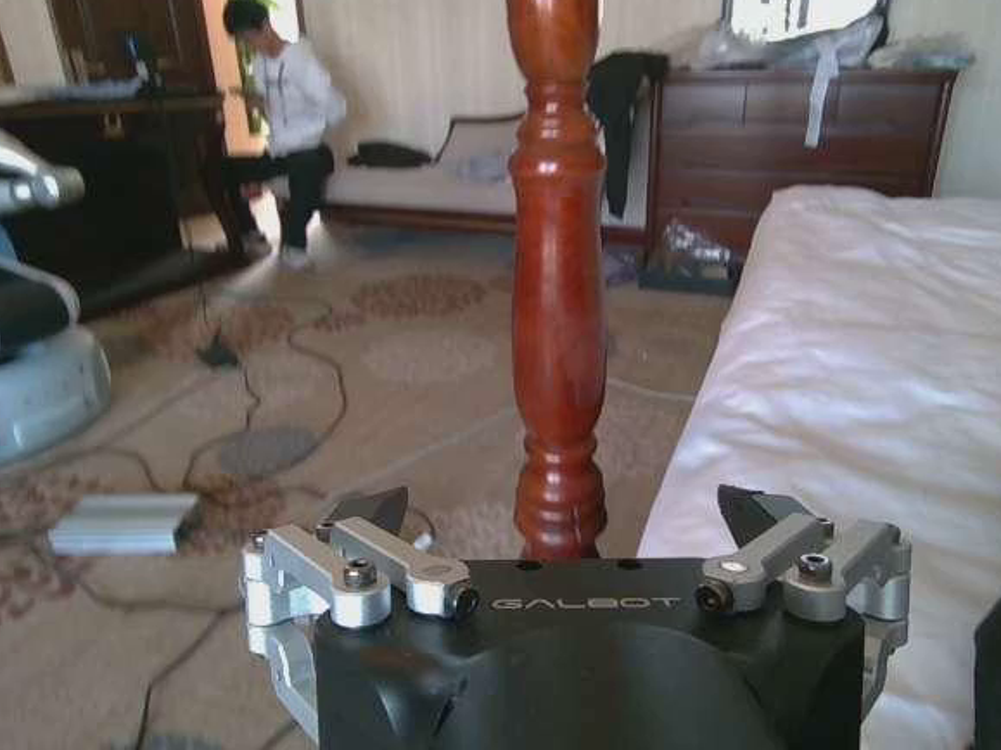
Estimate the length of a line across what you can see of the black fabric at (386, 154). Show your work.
True size ~ 41.1 cm
Opposite edges: (355, 154), (427, 154)
Size in the image = 427 - 355 = 72 px
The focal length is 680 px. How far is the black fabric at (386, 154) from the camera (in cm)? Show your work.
Depth = focal length * true size / size in the image = 680 * 41.1 / 72 = 388.2 cm
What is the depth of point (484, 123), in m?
3.733
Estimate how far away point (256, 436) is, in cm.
181.4
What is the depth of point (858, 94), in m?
2.715
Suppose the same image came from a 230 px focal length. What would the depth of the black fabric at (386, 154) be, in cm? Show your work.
Depth = focal length * true size / size in the image = 230 * 41.1 / 72 = 131.3 cm
